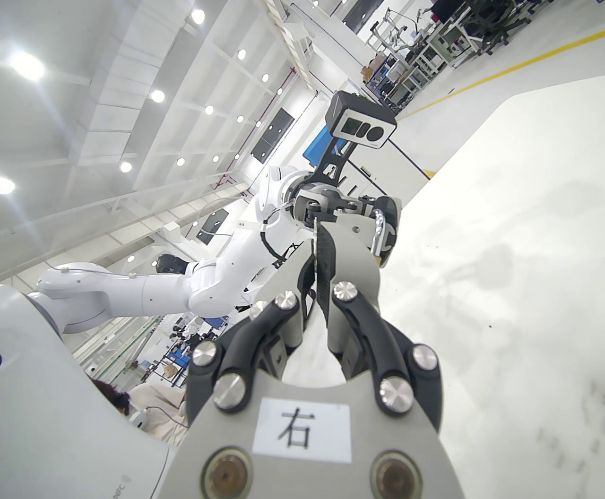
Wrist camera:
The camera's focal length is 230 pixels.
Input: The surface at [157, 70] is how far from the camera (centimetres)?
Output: The camera is 299 centimetres from the surface at [157, 70].
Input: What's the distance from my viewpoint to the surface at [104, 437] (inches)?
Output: Its depth is about 10 inches.
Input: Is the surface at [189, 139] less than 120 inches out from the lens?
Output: no
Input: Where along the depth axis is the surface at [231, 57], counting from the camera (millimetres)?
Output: About 4061 millimetres from the camera.
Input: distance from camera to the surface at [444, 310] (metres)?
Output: 0.28 metres or so.
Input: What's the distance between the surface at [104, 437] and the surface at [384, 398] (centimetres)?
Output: That's roughly 40 centimetres.
